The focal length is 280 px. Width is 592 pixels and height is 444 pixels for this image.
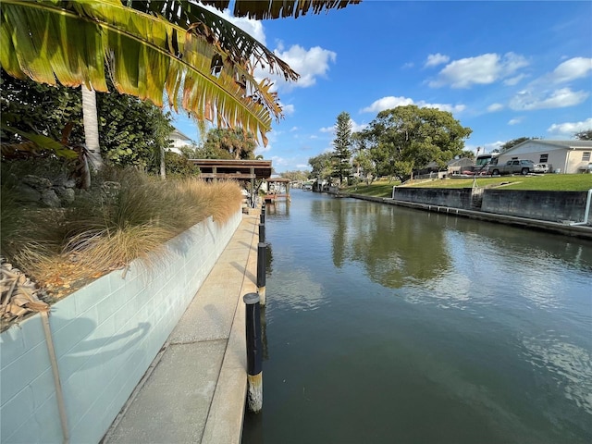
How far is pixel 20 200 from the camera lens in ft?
9.70

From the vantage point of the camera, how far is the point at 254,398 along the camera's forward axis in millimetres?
3119

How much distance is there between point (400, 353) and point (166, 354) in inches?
140

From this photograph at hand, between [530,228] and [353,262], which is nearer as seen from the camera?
[353,262]

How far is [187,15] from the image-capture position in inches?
136

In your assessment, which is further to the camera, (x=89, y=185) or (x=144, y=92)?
(x=89, y=185)

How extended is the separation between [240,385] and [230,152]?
3559 centimetres

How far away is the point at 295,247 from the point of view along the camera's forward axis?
11.9m

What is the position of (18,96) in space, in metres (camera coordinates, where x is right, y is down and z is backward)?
(-4.84, -2.18, -4.80)

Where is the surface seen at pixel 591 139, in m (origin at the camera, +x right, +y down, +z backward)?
(50.13, -14.04, -46.75)

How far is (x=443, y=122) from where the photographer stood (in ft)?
112

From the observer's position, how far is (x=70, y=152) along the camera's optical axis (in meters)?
3.40

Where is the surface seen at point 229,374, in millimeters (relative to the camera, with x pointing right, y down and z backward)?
(-710, 1633, -2959)

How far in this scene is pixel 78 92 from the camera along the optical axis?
521 cm

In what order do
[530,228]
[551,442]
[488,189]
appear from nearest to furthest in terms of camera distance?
[551,442] < [530,228] < [488,189]

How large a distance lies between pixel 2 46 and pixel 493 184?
88.6 feet

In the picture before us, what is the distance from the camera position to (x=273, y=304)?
6352 mm

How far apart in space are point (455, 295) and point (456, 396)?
367 centimetres

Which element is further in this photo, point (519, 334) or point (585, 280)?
point (585, 280)

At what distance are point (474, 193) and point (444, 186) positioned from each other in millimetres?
8503

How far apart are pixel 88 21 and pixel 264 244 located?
4225 mm

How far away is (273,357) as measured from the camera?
4488mm

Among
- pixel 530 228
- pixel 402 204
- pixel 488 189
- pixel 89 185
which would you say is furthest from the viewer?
pixel 402 204
